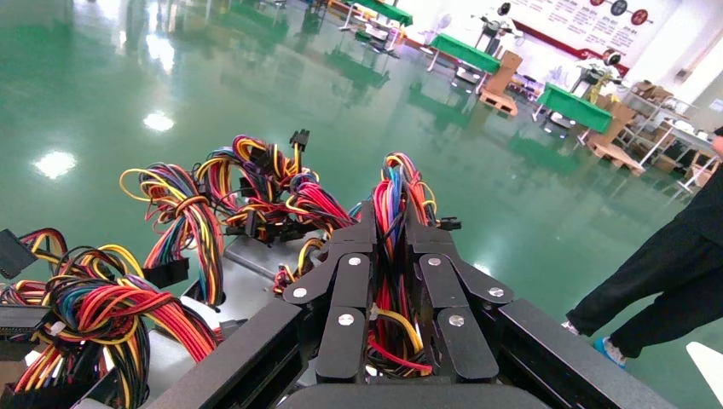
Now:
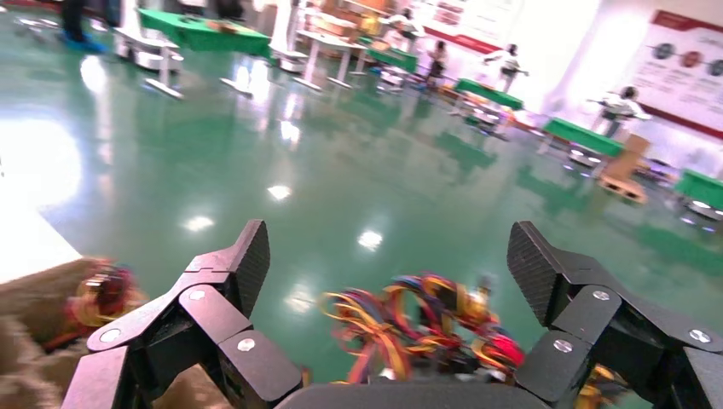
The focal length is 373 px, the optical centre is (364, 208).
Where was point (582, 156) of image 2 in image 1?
[466, 73]
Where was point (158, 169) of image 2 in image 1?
out of view
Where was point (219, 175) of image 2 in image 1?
[64, 99]
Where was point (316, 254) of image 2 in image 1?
hidden
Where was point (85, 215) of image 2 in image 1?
out of view
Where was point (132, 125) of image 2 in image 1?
out of view
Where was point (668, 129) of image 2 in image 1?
[536, 46]
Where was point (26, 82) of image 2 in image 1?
out of view
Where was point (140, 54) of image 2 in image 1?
out of view
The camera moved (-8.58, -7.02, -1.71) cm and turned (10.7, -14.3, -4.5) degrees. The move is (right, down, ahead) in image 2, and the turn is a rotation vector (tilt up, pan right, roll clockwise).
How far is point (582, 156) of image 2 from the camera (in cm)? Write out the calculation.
Match in image 1: (466, 73)
Lens distortion: small
Without the rotation = (466, 73) rotated by (-10.7, 14.3, 4.5) degrees = (576, 150)
Shift in x = 576 − 582 = -6 px, too small to triangulate
Depth ≈ 483.5 cm
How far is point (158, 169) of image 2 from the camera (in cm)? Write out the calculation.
Match in image 1: out of view, so can't triangulate
Depth ≈ 223.4 cm
